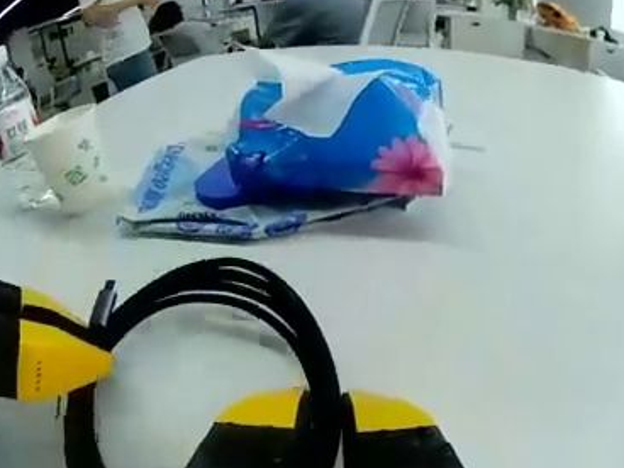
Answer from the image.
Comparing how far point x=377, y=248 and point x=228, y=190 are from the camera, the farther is point x=228, y=190.
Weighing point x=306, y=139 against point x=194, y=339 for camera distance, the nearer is point x=194, y=339.
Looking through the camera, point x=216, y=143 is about 30.5 centimetres away.
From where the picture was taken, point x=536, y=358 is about 13.3 centimetres away.
